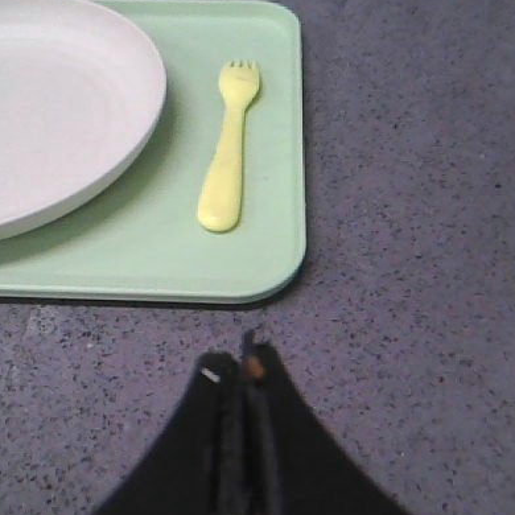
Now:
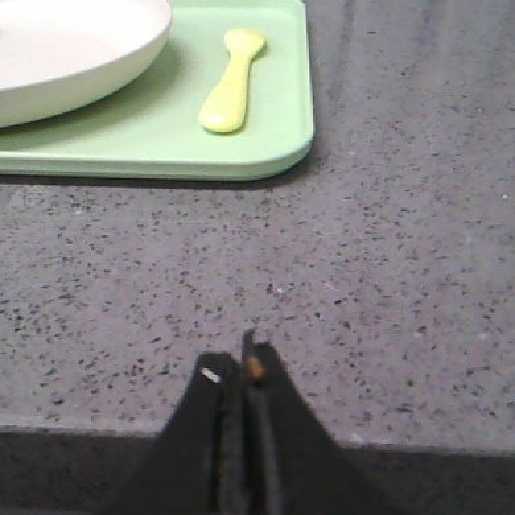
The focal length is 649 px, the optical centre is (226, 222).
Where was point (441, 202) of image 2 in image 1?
[420, 327]
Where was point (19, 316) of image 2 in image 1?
[48, 484]
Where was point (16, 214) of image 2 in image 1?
[33, 348]
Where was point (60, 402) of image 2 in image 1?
out of view
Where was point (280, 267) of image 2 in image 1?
hidden
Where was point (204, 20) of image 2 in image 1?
[196, 36]
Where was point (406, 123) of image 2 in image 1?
[393, 207]
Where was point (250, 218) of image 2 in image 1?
hidden
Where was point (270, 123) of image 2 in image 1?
[264, 211]
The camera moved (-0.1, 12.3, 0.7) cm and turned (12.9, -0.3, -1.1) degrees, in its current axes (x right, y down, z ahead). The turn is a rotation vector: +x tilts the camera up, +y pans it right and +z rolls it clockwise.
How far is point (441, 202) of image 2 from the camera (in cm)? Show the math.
Match in image 1: (420, 327)
Lens distortion: small
With the camera's turn undone = (420, 327) rotated by (-12.9, 0.3, 1.1) degrees = (433, 490)
Parallax in y = 490 − 202 = 288 px
Pixels from centre = 490 − 222 = 268 px
Depth = (focal length × move down − pixels from centre × move ahead) ÷ parallax = (649 × 12.3 − 268 × 0.7) ÷ 288 = (7982.7 − 187.6) ÷ 288 = 7795.1 ÷ 288 = 27.1 cm
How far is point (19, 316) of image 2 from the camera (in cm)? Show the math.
Match in image 1: (48, 484)
Lens distortion: small
With the camera's turn undone = (48, 484) rotated by (-12.9, 0.3, 1.1) degrees = (22, 670)
Parallax in y = 670 − 316 = 354 px
Pixels from centre = 670 − 222 = 448 px
Depth = (focal length × move down − pixels from centre × move ahead) ÷ parallax = (649 × 12.3 − 448 × 0.7) ÷ 354 = (7982.7 − 313.6) ÷ 354 = 7669.1 ÷ 354 = 21.7 cm
